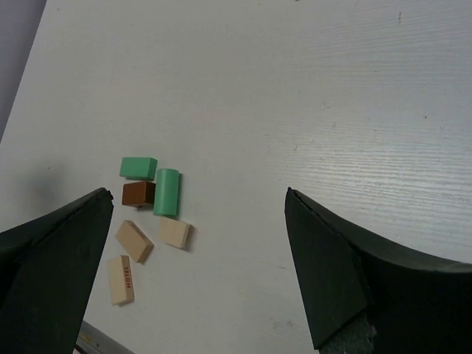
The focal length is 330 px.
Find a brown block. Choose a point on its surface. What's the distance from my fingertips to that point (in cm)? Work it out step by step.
Where the fingertips would meet: pixel (198, 196), depth ≈ 14.9 cm
Brown block: pixel (138, 193), depth ≈ 43.6 cm
Forward = object depth - fingertip depth = 43.6 - 14.9 = 28.7 cm
Right of the fingertips ≈ -9.2 cm
Down from the fingertips ≈ 2.8 cm
Straight-line distance = √(forward² + right² + down²) = √(28.7² + (-9.2)² + 2.8²) = 30.3 cm
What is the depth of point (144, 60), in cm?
54.8
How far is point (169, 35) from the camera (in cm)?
52.8
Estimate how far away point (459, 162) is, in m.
0.273
